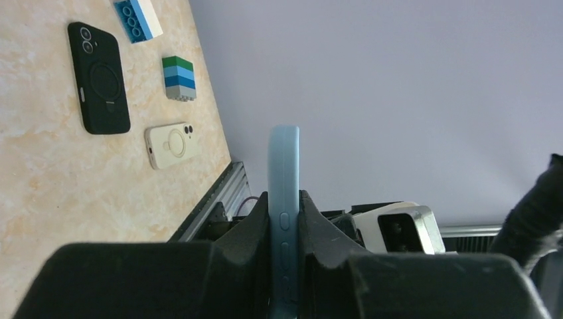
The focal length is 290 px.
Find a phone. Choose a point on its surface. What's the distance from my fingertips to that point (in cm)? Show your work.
Where the fingertips would meet: pixel (286, 196), depth ~ 14.9 cm
Phone: pixel (94, 48), depth ~ 40.0 cm
Forward = object depth - fingertip depth = 40.0 - 14.9 = 25.1 cm
Right of the fingertips ~ -27.0 cm
Down from the fingertips ~ -17.6 cm
Straight-line distance = sqrt(forward**2 + right**2 + down**2) = sqrt(25.1**2 + (-27.0)**2 + (-17.6)**2) = 40.9 cm
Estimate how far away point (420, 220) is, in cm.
22.1
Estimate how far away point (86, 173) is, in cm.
38.1
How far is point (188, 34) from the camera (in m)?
0.685
